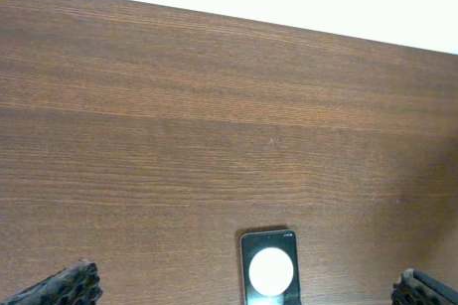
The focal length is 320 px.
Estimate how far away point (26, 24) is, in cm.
35.7
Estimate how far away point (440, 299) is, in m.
0.079
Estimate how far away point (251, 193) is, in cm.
40.5
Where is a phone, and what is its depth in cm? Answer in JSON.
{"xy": [267, 246], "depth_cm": 39.4}
